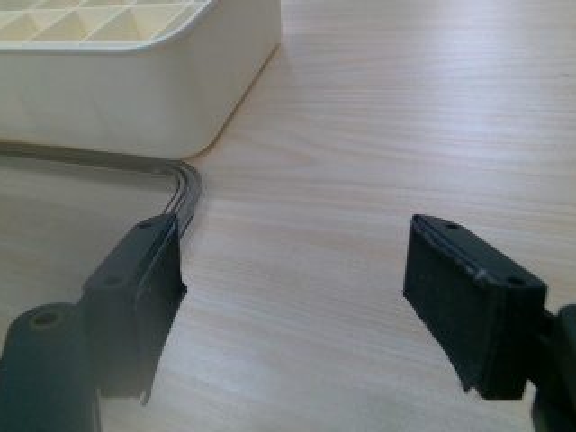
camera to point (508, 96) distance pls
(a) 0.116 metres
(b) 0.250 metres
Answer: b
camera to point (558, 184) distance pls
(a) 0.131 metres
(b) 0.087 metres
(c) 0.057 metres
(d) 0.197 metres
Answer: d
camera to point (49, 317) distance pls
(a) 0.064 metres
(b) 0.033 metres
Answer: a
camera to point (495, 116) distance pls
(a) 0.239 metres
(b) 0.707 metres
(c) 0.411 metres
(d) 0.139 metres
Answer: a
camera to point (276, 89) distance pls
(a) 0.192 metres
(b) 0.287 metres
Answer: b
